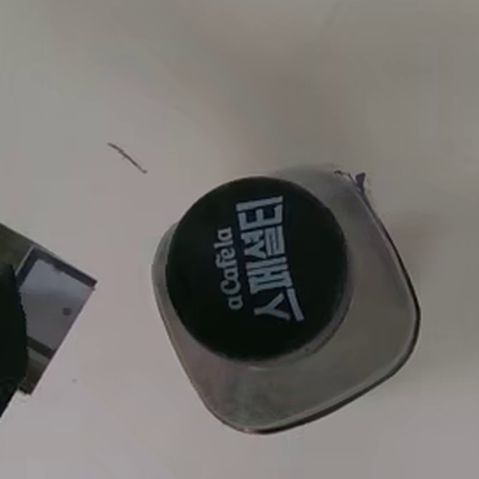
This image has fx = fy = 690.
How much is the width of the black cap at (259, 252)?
around 37 millimetres
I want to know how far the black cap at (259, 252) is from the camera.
around 142 millimetres
